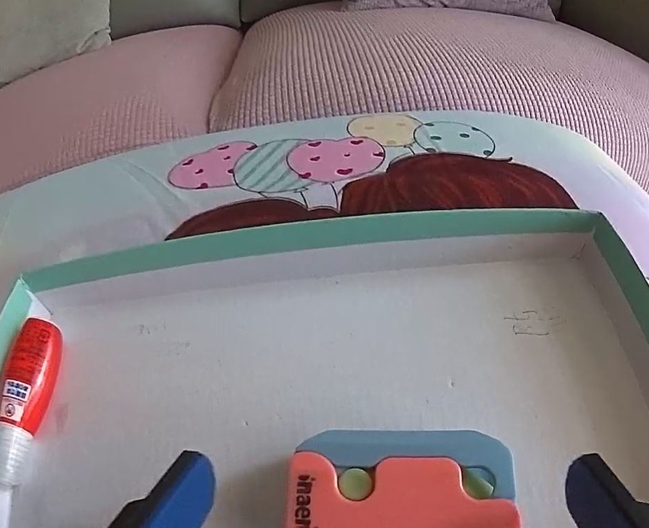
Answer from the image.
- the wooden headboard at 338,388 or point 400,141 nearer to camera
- Not in this picture
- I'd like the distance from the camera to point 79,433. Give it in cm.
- 15.1 centimetres
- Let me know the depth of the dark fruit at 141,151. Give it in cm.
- Not found
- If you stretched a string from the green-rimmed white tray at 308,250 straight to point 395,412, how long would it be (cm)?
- 7.8 centimetres
